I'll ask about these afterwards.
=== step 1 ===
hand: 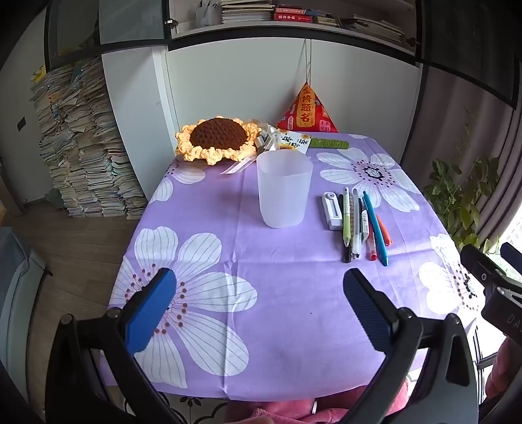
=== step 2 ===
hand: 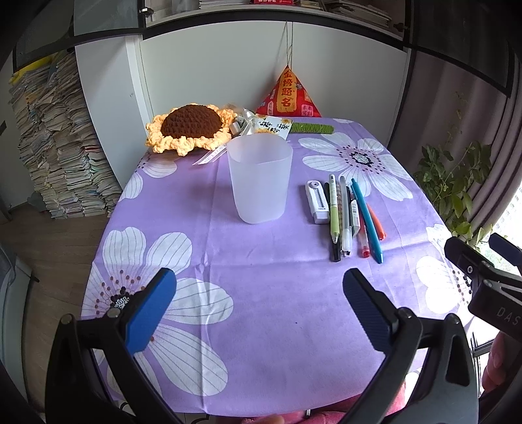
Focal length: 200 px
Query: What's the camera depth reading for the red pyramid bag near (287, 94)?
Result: Somewhere near 0.525m.
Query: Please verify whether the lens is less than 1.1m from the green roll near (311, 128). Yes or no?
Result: Yes.
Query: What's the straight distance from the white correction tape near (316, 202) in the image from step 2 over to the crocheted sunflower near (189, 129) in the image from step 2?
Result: Looks like 0.268m.
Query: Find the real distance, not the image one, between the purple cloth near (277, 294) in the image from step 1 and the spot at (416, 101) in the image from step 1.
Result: Estimated: 1.005m.
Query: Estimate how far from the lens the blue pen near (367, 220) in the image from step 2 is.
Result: Somewhere near 0.249m.
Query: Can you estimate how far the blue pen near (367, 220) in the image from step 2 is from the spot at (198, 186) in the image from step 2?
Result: My estimate is 0.262m.
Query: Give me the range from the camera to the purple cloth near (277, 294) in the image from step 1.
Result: Roughly 0.226m.
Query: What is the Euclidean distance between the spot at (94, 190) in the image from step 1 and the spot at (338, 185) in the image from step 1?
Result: About 1.322m apart.
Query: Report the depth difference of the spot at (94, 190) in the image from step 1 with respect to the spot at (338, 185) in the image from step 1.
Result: The spot at (94, 190) in the image from step 1 sits 0.550m further back.
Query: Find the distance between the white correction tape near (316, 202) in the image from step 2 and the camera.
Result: Estimated at 0.269m.
